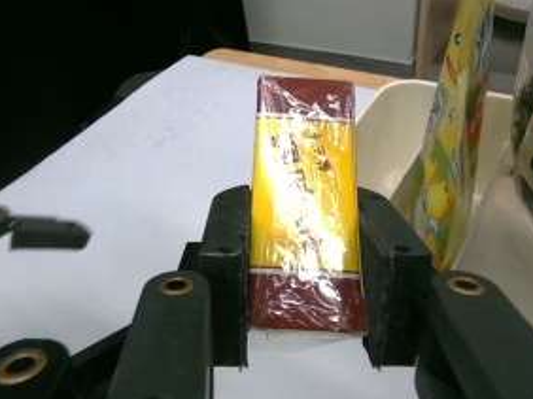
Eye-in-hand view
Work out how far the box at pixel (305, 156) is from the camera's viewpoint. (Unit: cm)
10.2 cm.
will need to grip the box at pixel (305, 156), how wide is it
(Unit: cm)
2.4 cm.
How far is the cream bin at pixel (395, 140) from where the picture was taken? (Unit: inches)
13.1 in.
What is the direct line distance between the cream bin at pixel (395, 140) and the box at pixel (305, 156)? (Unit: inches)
10.0 in.
